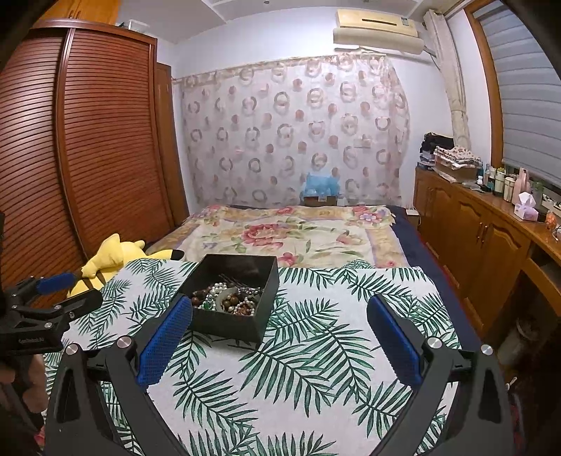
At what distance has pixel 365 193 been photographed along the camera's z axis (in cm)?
197.8

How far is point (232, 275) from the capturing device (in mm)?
365

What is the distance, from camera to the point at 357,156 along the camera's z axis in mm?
1864

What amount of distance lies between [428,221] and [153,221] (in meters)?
2.173

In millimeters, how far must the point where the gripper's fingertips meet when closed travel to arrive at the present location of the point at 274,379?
153

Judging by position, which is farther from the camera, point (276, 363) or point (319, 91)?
point (319, 91)

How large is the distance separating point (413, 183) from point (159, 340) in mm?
2342

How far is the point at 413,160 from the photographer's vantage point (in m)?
1.758

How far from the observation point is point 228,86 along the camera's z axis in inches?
68.88

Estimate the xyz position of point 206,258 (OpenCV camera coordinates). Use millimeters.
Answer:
(-127, 38, 361)

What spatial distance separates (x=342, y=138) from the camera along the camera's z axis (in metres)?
1.829

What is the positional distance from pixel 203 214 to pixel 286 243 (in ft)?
2.340

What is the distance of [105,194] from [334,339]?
1.155 meters

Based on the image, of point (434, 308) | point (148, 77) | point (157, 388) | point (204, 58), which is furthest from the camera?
point (204, 58)

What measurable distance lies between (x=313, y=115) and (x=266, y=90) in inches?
20.60

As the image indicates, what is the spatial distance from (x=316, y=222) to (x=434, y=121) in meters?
1.683

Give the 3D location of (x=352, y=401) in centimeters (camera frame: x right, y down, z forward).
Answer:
(7.8, 17.6, 17.2)

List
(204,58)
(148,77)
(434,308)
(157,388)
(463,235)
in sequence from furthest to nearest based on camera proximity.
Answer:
(204,58) > (463,235) > (148,77) > (434,308) > (157,388)

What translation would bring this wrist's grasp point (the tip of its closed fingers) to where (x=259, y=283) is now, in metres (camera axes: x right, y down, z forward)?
(-0.034, 0.042, 0.229)

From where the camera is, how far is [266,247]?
1074 millimetres

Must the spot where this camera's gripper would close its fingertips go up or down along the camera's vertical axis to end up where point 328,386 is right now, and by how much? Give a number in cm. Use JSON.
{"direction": "down", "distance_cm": 13.1}

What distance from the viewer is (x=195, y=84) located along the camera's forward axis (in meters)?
1.765

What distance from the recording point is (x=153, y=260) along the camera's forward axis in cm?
47.3

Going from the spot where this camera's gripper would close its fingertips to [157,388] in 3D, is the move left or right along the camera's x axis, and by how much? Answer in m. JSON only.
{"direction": "left", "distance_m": 0.154}

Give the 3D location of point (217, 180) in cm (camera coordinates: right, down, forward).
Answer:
(-66.4, -61.0, 221.3)

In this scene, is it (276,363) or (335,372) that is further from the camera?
(276,363)

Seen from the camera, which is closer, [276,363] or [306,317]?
[276,363]
